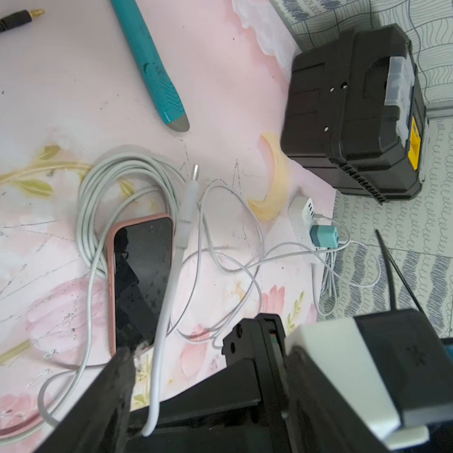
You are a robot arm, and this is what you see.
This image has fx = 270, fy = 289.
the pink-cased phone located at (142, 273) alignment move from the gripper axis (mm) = left 71, down 99
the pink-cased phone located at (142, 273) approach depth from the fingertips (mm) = 164
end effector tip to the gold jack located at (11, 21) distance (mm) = 265
